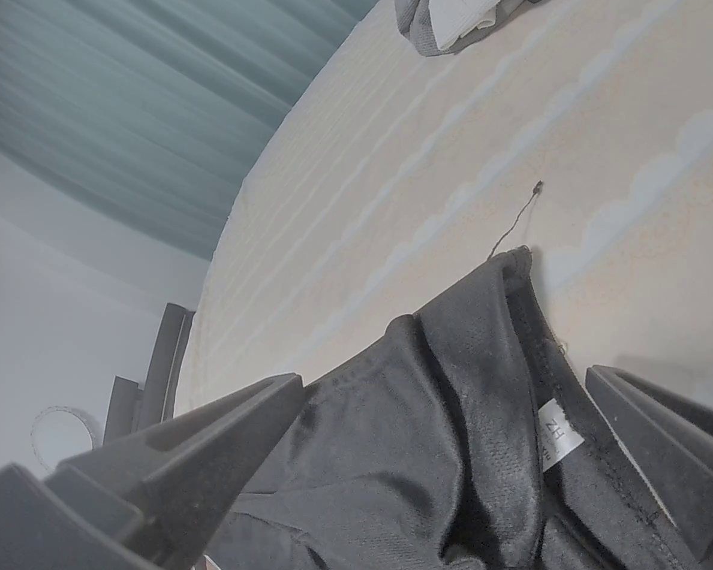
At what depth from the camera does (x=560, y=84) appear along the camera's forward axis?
0.127m

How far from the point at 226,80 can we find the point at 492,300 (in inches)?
71.19

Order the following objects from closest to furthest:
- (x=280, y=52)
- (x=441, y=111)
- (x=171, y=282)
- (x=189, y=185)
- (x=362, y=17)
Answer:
(x=441, y=111)
(x=362, y=17)
(x=280, y=52)
(x=189, y=185)
(x=171, y=282)

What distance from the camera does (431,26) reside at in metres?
0.241

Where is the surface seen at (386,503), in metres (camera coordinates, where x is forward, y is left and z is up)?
(0.137, -0.009, -0.104)

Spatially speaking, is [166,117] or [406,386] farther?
[166,117]

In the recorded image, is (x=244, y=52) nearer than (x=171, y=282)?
Yes

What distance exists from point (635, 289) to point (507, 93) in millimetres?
153

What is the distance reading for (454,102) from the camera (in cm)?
21.0

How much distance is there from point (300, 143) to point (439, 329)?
25.40 inches

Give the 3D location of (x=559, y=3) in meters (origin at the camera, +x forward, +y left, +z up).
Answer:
(0.136, -0.141, 0.206)

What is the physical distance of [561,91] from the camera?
0.413ft

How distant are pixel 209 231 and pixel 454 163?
2498 mm

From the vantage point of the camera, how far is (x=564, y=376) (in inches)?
3.91

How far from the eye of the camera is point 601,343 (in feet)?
0.298

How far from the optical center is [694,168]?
6.6 centimetres

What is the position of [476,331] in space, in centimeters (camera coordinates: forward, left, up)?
(12.4, -4.9, -2.0)

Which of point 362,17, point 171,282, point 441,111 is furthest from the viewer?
point 171,282

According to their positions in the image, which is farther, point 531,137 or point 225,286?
point 225,286

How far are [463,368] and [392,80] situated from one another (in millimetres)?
366

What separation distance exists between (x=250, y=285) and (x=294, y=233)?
6.79 inches

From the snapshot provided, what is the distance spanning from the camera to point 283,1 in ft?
3.478

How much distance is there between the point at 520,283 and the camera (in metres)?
0.118
